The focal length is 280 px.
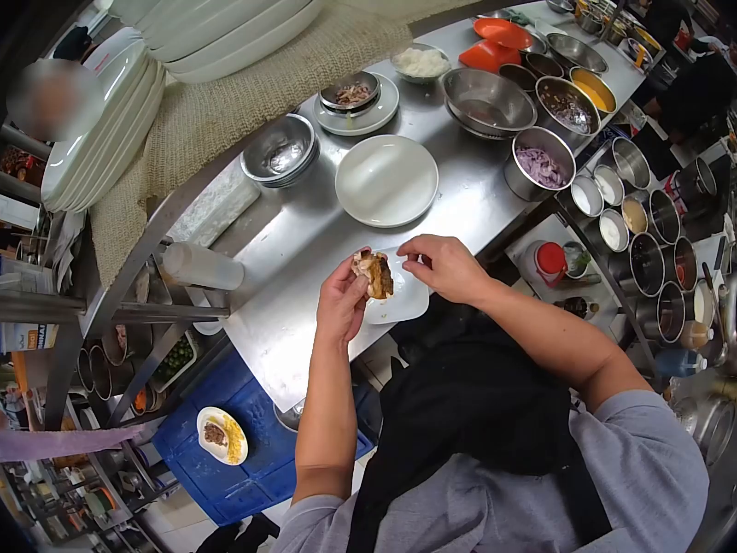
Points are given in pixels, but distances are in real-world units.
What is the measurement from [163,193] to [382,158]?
47.7 centimetres

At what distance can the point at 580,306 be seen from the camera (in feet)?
2.99

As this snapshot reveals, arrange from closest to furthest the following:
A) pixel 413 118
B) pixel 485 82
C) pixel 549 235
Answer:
pixel 485 82
pixel 413 118
pixel 549 235

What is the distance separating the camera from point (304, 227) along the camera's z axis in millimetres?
651

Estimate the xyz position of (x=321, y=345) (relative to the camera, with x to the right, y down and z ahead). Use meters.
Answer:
(-0.069, 0.103, 0.408)

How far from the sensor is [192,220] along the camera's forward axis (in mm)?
700

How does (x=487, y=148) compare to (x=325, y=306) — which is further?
(x=487, y=148)

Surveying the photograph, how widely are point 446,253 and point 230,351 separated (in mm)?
892

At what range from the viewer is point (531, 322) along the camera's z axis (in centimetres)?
32.5

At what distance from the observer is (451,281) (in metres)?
0.35

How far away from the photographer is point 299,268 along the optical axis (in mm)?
639

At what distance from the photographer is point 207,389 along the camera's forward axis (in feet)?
3.11

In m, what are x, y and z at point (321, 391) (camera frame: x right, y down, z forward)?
(-0.071, 0.171, 0.393)

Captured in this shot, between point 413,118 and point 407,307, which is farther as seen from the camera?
point 413,118

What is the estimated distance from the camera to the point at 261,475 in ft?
2.94

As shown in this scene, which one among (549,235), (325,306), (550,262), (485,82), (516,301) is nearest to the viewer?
(516,301)

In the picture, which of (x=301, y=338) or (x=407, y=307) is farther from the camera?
(x=301, y=338)

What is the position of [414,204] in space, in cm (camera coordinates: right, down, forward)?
(9.8, -15.6, 59.1)

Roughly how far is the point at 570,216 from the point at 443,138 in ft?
1.32

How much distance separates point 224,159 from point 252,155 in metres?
0.38

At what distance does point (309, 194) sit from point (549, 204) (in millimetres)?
683

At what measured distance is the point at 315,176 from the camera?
0.67 m

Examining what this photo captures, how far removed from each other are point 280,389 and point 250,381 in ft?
1.32
